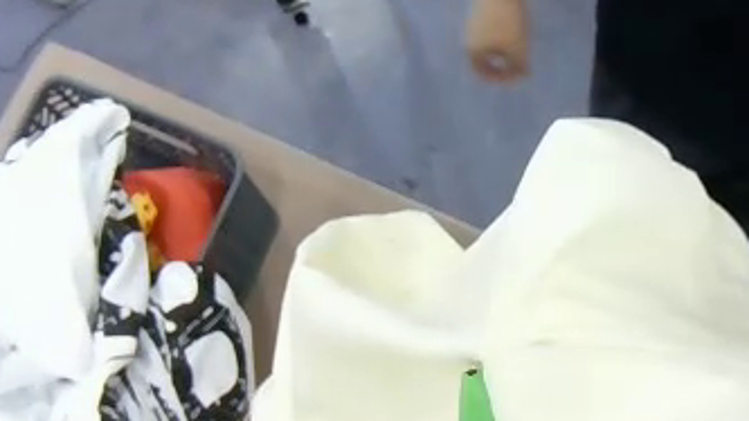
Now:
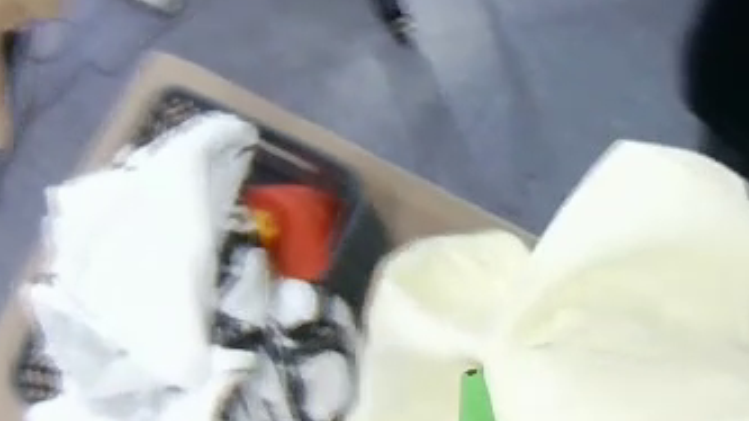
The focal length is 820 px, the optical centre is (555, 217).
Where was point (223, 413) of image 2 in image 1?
[109, 400]
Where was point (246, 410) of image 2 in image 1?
[134, 397]
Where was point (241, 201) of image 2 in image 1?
[118, 186]
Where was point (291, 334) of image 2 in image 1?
[173, 317]
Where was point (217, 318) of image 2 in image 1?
[98, 306]
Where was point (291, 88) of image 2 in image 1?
[189, 74]
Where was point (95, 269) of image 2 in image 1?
out of view
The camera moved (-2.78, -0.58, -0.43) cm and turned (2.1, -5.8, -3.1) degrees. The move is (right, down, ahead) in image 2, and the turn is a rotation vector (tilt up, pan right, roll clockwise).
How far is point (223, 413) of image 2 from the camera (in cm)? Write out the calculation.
Same point in image 1: (109, 400)
Lens distortion: too large to triangulate
Depth by eye ≈ 46.3 cm
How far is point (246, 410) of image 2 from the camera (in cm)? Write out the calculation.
Same point in image 1: (134, 397)
Lens distortion: too large to triangulate
Depth by eye ≈ 49.2 cm
